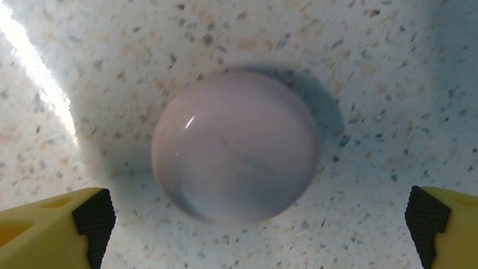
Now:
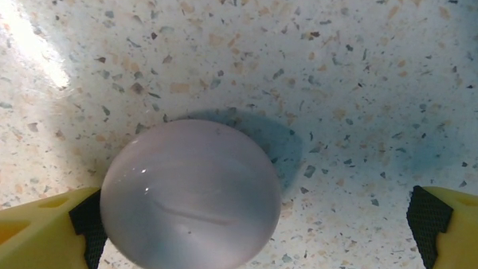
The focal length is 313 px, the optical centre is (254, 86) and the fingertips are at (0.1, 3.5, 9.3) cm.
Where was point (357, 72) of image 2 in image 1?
[404, 52]
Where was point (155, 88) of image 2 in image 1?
[224, 42]
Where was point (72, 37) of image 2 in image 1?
out of view
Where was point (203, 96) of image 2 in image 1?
[267, 56]
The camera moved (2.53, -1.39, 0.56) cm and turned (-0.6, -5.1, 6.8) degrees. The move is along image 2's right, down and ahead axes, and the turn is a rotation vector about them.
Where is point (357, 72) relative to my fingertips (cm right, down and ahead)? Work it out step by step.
Same point in image 1: (404, 52)
Lens distortion: small
Without the rotation = (404, 52) rotated by (0.6, 5.1, -6.8) degrees = (434, 27)
Disparity in x = 434 - 357 = 77 px
Pixels from centre = 434 - 254 = 180 px
Depth = (focal length · move right - pixels from centre · move ahead) / disparity = (313 · 2.53 - 180 · 0.56) / 77 = (791.89 - 100.8) / 77 = 691.09 / 77 = 9.0 cm
Right of the camera = (x - centre x) · depth / focal length = (357 - 254) · 9.0 / 313 = 3.0 cm
Down from the camera = (y - centre y) · depth / focal length = (72 - 86) · 9.0 / 313 = -0.4 cm
From the fingertips = (right, down, depth) - fingertips = (3.0, -0.4, 9.0) - (0.1, 3.5, 9.3) = (2.9, -3.9, -0.3) cm
If I closed now, would that point be between the fingertips? no
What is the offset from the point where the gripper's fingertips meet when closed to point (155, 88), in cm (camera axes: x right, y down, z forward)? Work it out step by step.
Same point in image 1: (224, 42)
Lens distortion: small
Without the rotation = (224, 42) rotated by (0.6, 5.1, -6.8) degrees = (247, 41)
Disparity in x = 247 - 155 = 92 px
Pixels from centre = 247 - 254 = -7 px
Depth = (focal length · move right - pixels from centre · move ahead) / disparity = (313 · 2.53 - (-7) · 0.56) / 92 = (791.89 - (-3.92)) / 92 = 795.81 / 92 = 8.7 cm
Right of the camera = (x - centre x) · depth / focal length = (155 - 254) · 8.7 / 313 = -2.8 cm
Down from the camera = (y - centre y) · depth / focal length = (88 - 86) · 8.7 / 313 = 0.1 cm
From the fingertips = (right, down, depth) - fingertips = (-2.8, 0.1, 8.7) - (0.1, 3.5, 9.3) = (-2.9, -3.4, -0.6) cm
If I closed now, would that point be between the fingertips? no
